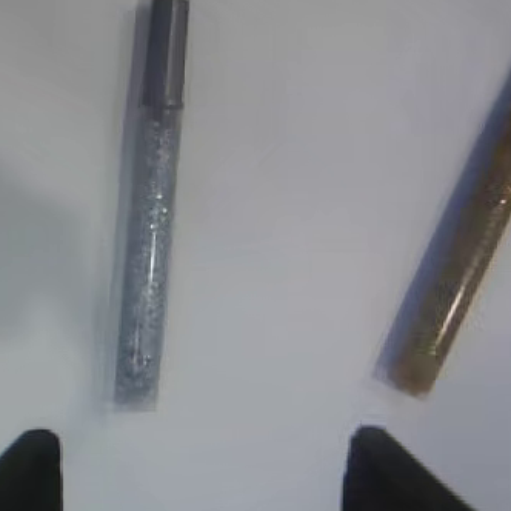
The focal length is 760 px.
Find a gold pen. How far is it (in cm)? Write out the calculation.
Position in the image: (487, 207)
Opposite edges: (470, 196), (509, 214)
Span in the image = sqrt((509 - 470)^2 + (214 - 196)^2) = 43 px
Real span ≈ 1.3 cm
Distance from the camera = focal length * real span / span in the image = 760 * 1.3 / 43 = 23.0 cm
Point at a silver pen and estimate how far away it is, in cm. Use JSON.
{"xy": [153, 199], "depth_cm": 23.3}
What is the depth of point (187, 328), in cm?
24.7
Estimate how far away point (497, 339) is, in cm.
25.7
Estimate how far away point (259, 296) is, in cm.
24.7
